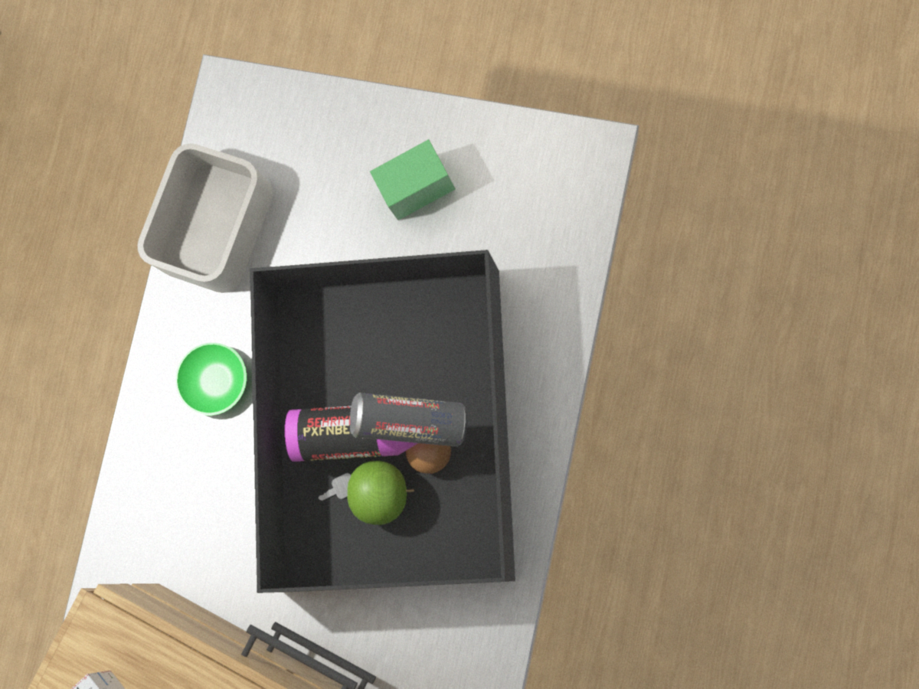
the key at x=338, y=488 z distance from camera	1.84 m
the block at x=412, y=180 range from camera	1.82 m
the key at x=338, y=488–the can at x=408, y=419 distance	0.20 m
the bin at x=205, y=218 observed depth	1.92 m
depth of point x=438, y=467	1.79 m
